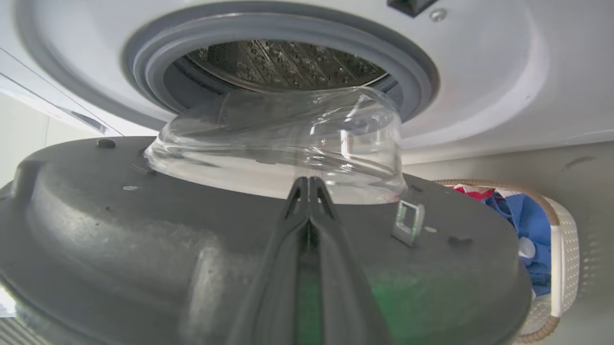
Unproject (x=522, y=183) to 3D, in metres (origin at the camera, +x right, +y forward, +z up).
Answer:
(0.417, 0.438, -0.026)

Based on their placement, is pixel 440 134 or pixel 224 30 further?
pixel 440 134

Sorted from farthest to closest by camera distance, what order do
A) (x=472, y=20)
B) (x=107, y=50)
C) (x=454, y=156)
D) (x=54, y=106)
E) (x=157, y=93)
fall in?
(x=454, y=156), (x=54, y=106), (x=157, y=93), (x=107, y=50), (x=472, y=20)

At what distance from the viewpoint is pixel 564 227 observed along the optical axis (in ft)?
0.990

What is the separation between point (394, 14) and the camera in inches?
5.72

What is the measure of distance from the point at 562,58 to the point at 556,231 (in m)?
0.277

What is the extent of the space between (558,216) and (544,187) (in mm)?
150

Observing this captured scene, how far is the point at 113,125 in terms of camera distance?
1.266 feet

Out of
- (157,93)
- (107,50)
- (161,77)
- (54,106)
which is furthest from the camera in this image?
(54,106)

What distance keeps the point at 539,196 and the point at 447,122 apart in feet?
0.576

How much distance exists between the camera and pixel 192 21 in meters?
0.156

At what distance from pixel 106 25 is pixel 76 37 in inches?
1.27

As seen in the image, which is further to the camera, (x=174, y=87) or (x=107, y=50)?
(x=174, y=87)

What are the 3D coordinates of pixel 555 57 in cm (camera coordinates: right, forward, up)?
(16.7, 14.7, 7.6)

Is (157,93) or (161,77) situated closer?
(161,77)

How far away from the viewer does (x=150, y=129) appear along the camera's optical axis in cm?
37.7

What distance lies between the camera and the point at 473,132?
318 millimetres

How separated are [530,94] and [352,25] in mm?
178

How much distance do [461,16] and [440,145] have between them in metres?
0.300

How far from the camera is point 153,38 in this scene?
17.3 cm

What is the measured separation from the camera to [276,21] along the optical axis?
15.7cm

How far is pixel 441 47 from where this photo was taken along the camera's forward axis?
0.173 meters

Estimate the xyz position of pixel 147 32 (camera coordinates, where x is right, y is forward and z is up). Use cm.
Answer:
(-11.2, 16.6, 9.9)
